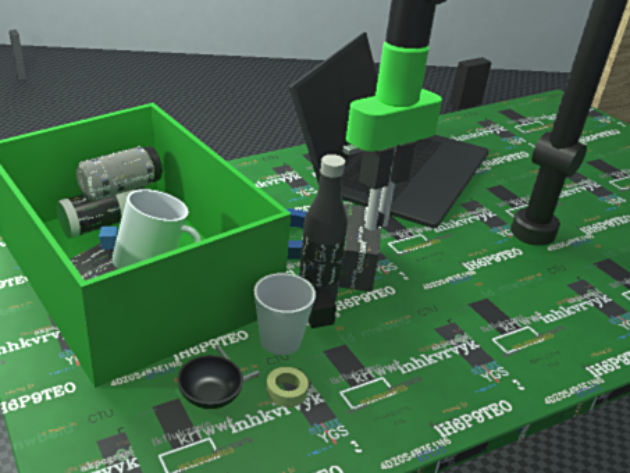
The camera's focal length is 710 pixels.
Is the jar at 118,173 nearer the camera than the mug at 148,230 is?
Answer:
No.
Do you think the bottle at 326,230 or the laptop at 327,131 is closer to the camera?
Answer:
bottle
Can you estimate how far the jar at 118,173 is from the laptop at 327,131 in m? Just the number.
Answer:
0.416
Quick one: the spot at 362,113 nearer the lens than the spot at 253,266?
Answer:
Yes.
Which of these two is further from the camera: the spot at 139,345, the spot at 604,3?
Answer:
spot at 604,3
